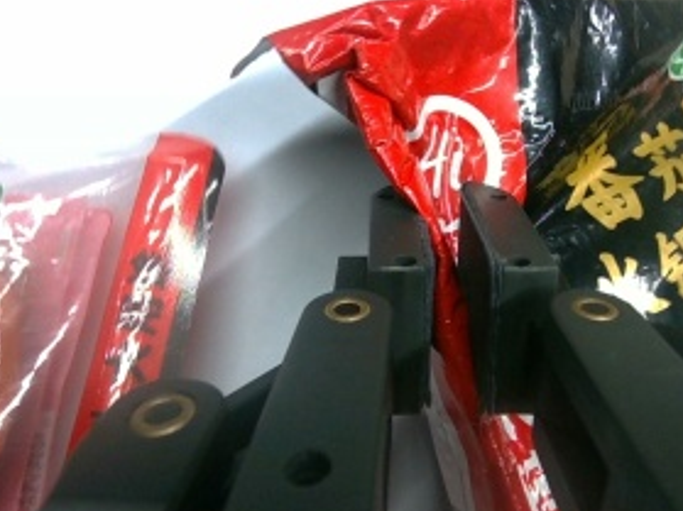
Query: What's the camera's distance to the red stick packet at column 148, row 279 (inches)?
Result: 4.0
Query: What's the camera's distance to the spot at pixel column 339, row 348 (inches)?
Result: 2.7
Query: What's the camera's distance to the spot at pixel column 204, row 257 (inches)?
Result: 4.3
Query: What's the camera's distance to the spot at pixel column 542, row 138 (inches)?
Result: 4.3
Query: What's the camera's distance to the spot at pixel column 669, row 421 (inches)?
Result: 2.0
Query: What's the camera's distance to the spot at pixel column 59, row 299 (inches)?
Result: 3.8
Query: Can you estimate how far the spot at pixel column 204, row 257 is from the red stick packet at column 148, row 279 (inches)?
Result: 0.5
